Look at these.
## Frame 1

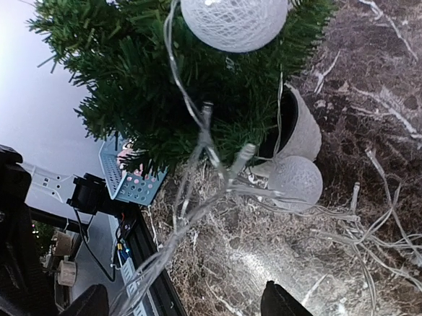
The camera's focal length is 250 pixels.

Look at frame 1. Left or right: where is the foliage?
left
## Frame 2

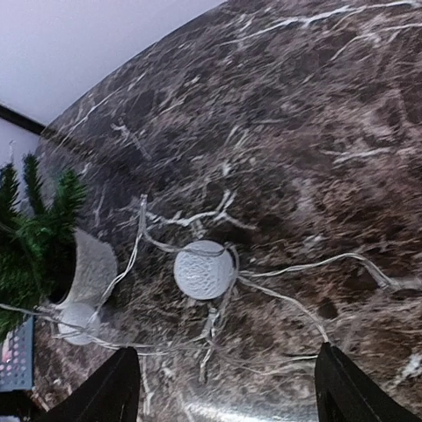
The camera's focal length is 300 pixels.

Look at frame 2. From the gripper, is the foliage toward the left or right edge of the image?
left
